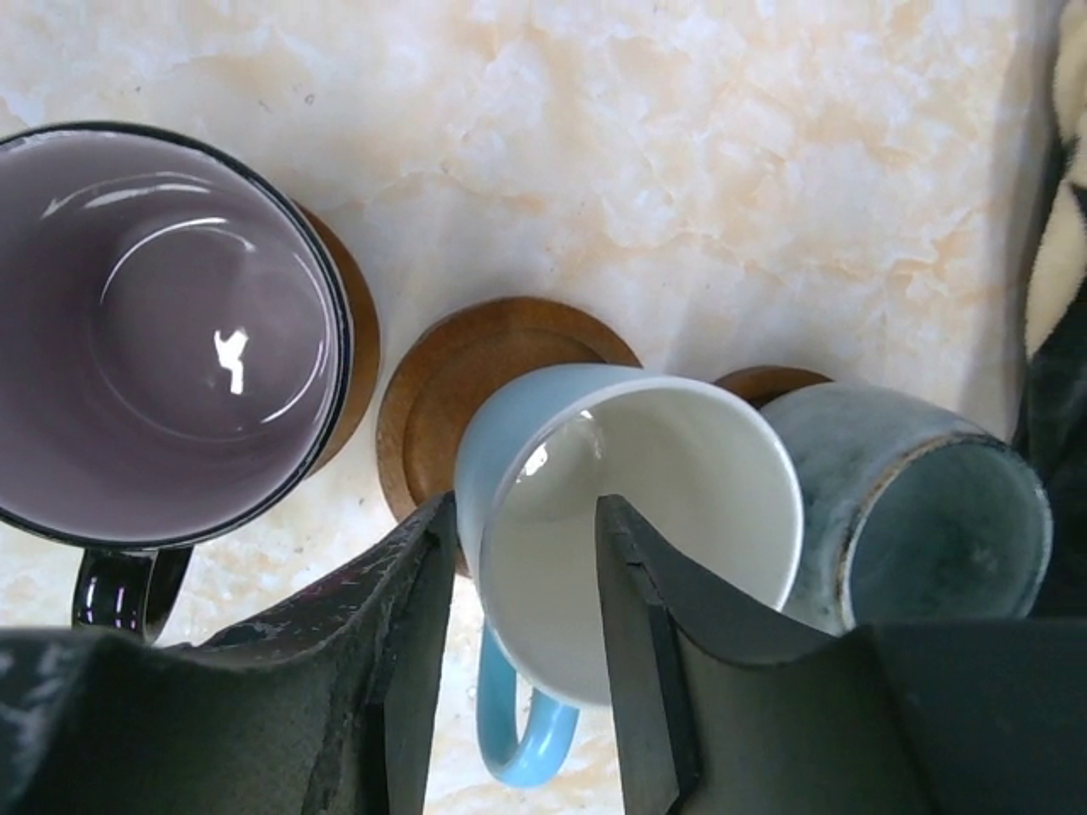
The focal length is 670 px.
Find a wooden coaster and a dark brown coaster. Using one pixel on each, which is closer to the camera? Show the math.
Wooden coaster: at (765, 382), depth ≈ 27.2 cm
Dark brown coaster: at (484, 347), depth ≈ 24.3 cm
Depths: 24.3 < 27.2
Closer to the camera: dark brown coaster
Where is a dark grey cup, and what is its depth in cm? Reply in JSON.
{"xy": [926, 518], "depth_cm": 25.6}
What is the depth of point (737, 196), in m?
0.267
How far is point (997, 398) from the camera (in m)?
0.317
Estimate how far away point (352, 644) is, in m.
0.074
